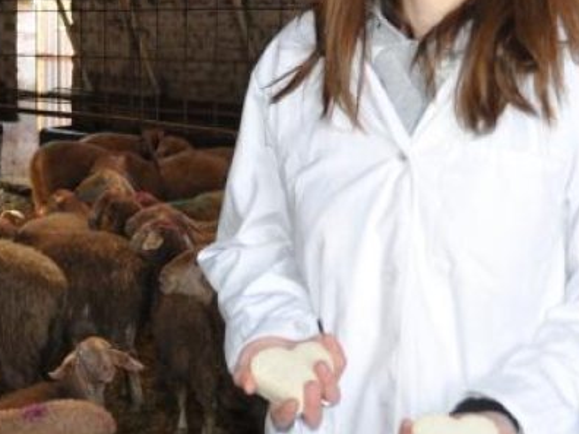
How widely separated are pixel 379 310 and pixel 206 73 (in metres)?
14.6

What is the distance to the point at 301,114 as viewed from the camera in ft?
6.51

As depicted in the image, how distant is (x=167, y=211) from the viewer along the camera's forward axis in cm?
771

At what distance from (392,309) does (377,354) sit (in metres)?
0.07

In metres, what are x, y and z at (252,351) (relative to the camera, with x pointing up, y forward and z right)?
(-0.19, 1.82, -0.05)

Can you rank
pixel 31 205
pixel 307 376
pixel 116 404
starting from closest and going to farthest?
pixel 307 376, pixel 116 404, pixel 31 205

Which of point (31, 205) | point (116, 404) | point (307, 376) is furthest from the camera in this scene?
point (31, 205)

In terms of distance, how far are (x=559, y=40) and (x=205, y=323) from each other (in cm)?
469

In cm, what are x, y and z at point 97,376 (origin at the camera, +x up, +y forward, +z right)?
(-72, 587, -87)

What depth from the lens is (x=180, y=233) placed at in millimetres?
7085

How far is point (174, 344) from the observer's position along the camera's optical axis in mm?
6476

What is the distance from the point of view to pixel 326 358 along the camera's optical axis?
180cm

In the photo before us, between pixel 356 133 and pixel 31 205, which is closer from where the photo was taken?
pixel 356 133

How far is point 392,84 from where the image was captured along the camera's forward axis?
1.95 m

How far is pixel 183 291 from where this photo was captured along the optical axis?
21.0 ft

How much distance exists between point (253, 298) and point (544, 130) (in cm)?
50

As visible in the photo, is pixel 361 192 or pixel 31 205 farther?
pixel 31 205

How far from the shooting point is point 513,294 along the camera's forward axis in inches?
71.1

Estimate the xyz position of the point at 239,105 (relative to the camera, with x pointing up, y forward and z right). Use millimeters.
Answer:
(1342, 15357, -599)

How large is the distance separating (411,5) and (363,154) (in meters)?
0.28

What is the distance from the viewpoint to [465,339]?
1801mm

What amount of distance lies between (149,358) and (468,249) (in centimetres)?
636

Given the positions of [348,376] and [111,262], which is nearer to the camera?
[348,376]
